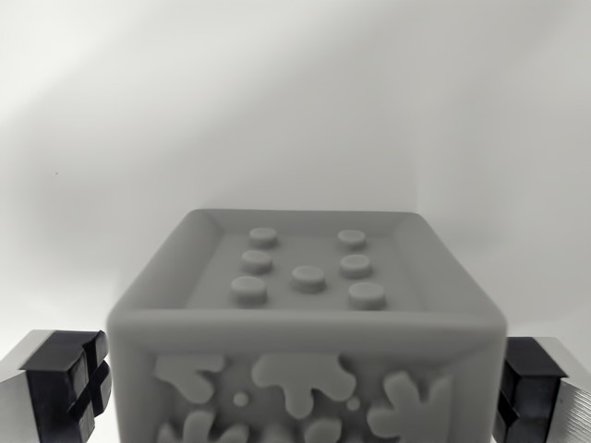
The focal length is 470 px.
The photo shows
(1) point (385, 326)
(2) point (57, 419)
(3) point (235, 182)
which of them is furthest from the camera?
(3) point (235, 182)

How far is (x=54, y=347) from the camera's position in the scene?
0.095 metres

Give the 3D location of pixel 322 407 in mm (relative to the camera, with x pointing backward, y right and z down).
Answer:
(-69, 3, 27)

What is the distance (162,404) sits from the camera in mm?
70

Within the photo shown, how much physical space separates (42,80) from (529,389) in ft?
0.393

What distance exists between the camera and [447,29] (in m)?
0.102

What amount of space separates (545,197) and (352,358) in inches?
2.88

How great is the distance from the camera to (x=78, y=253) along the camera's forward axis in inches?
4.64

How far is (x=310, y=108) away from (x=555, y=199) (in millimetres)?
62

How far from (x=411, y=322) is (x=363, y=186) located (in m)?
0.052

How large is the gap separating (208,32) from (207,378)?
0.073m

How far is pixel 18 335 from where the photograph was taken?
125 mm

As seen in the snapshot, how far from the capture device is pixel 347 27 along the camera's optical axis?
0.335 ft

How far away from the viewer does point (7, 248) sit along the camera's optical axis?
0.386 feet

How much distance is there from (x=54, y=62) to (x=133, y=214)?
0.038 meters

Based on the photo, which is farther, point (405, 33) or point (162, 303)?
point (405, 33)

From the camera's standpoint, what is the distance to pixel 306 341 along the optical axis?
0.066 metres

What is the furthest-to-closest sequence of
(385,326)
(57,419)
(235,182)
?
(235,182), (57,419), (385,326)

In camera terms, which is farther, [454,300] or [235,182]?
[235,182]

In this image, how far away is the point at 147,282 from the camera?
0.075m

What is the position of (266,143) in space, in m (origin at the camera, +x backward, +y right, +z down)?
(-0.109, -0.008, -0.019)

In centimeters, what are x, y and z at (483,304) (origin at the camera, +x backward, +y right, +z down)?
(-7.0, 2.7, 1.2)

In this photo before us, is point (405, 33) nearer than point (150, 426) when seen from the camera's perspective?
No
